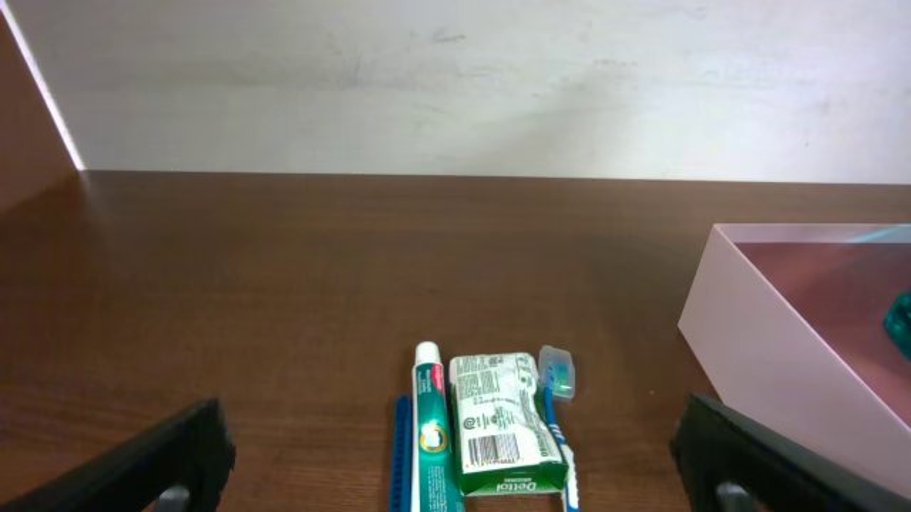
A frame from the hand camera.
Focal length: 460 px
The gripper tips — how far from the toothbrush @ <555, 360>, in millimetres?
239 millimetres
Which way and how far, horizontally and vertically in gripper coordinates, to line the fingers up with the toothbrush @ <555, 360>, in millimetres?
right by 69 millimetres and down by 133 millimetres
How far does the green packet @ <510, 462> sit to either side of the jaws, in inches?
right by 1.1 inches
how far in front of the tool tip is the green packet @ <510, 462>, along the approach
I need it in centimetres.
9.4 centimetres
